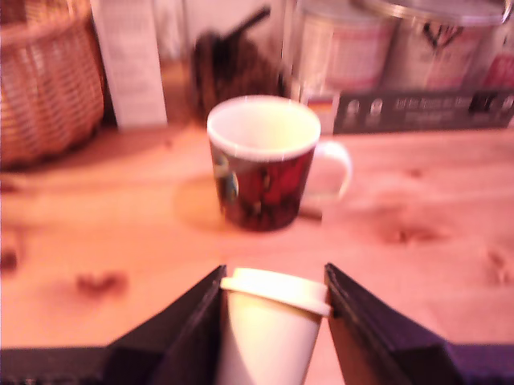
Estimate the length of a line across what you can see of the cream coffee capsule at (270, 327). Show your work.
Actual size ~ 2.7 cm
Opposite edges: (222, 325), (318, 330)
Apparent size = sqrt((318 - 222)**2 + (330 - 325)**2) = 96 px
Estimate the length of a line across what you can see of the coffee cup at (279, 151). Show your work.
Actual size ~ 10.3 cm
Opposite edges: (271, 96), (291, 222)
Apparent size = sqrt((291 - 271)**2 + (222 - 96)**2) = 128 px
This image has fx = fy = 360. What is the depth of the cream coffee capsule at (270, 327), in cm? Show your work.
Depth = focal length * actual size / apparent size = 360 * 2.7 / 96 = 10.1 cm
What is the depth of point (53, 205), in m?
0.30
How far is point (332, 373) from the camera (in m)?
0.21
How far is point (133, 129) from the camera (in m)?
0.40
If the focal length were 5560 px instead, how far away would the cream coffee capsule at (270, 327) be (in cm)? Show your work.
Depth = focal length * actual size / apparent size = 5560 * 2.7 / 96 = 156.4 cm
